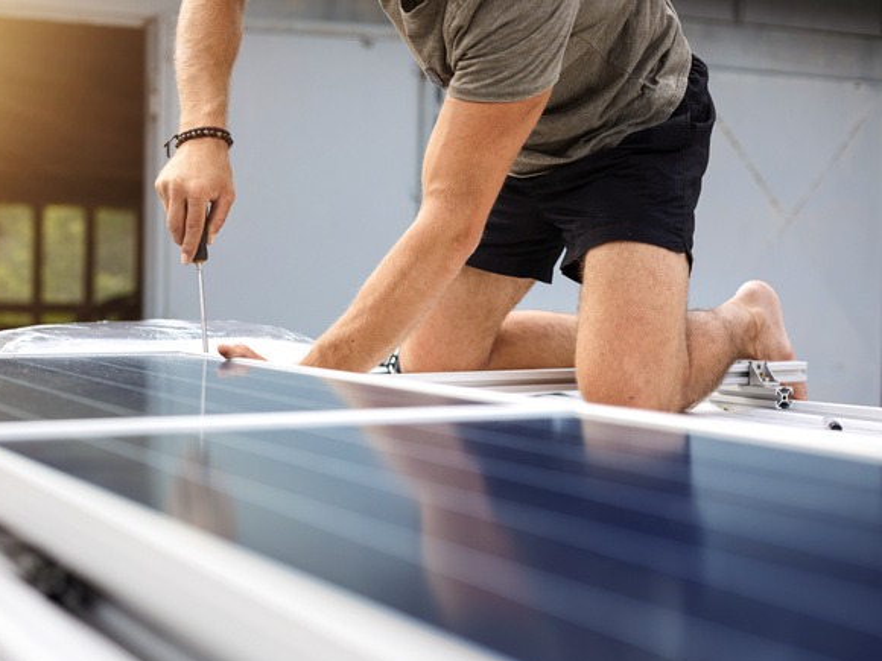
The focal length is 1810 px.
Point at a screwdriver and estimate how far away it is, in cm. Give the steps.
Pixel: (201, 287)
Endpoints: (204, 353), (207, 211)
Span in the image = sqrt((207 - 204)**2 + (353 - 211)**2) = 142 px
Real span ~ 20.0 cm
Depth = focal length * real span / span in the image = 1810 * 20.0 / 142 = 254.9 cm
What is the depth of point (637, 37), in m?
2.954
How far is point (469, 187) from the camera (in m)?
2.589
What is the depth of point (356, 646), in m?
1.277
